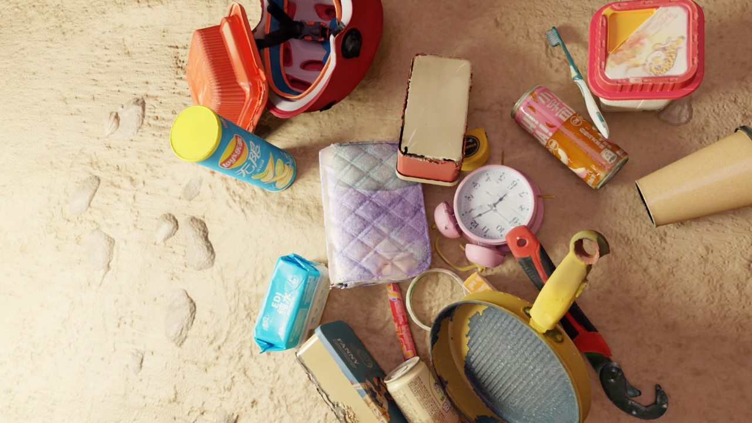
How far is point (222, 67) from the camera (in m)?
0.759
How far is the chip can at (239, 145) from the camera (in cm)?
74.6
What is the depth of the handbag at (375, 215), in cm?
72.6
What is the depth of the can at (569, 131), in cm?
68.4
